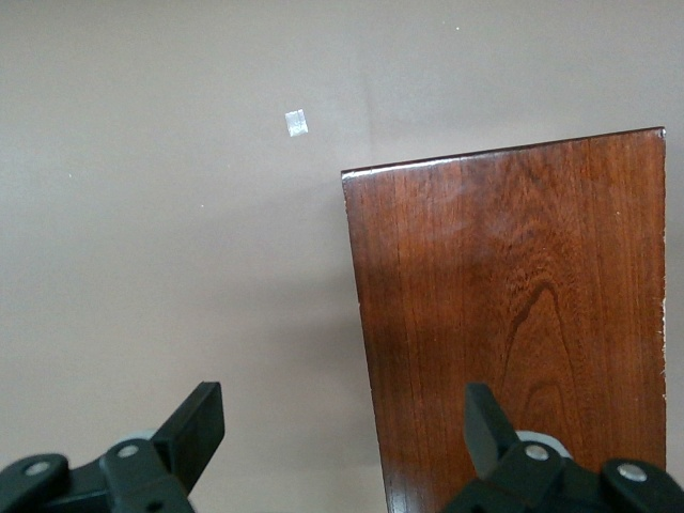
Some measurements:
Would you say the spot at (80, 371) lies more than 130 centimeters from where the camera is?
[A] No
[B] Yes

[A]

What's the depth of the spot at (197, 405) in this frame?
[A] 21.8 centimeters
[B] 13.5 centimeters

[B]

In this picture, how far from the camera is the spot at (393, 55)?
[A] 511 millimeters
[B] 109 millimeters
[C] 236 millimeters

[A]

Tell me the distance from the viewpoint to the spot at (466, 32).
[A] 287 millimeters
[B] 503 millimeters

[B]

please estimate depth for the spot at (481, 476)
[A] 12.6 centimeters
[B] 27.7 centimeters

[A]

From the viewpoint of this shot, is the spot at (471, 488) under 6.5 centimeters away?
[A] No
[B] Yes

[A]

